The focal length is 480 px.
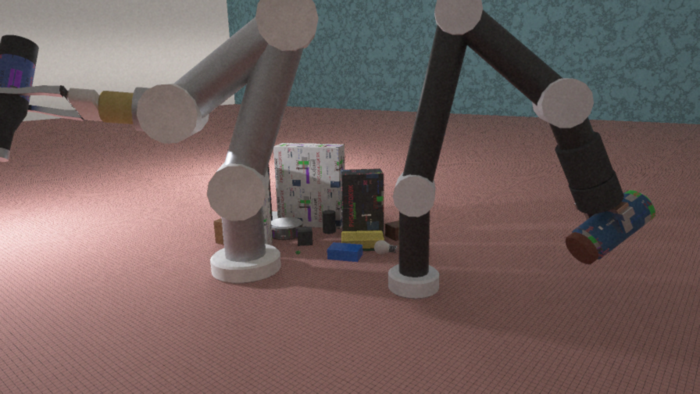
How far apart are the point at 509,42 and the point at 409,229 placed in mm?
345

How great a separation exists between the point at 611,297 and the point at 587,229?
16.1 centimetres

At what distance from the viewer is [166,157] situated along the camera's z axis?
2.393 metres

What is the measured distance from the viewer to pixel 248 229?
0.948m

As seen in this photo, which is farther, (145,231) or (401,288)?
(145,231)

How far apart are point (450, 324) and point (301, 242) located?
467 mm

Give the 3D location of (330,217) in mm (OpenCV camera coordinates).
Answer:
(-50, 52, 1209)

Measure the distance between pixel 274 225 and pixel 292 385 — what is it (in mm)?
588

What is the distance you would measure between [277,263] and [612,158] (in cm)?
176.4

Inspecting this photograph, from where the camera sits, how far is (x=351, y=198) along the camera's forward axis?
3.721ft

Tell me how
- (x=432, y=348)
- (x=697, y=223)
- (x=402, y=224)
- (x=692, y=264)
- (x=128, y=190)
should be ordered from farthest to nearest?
(x=128, y=190) → (x=697, y=223) → (x=692, y=264) → (x=402, y=224) → (x=432, y=348)

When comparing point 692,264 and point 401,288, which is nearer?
point 401,288

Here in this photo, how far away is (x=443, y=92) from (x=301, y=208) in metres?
0.596

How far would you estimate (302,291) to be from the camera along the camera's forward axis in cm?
90.6

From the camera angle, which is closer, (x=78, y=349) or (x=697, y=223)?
(x=78, y=349)

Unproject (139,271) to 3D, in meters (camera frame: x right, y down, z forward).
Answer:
(-0.444, 0.157, 1.012)

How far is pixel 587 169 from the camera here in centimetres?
74.8

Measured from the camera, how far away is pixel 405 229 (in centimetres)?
85.7

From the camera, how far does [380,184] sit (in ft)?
3.705

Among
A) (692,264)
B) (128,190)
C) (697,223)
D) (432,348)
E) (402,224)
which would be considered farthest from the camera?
(128,190)

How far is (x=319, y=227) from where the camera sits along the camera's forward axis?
1269 mm

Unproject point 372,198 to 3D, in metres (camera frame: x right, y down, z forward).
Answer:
(0.053, 0.005, 1.137)

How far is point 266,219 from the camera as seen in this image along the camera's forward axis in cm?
108.8
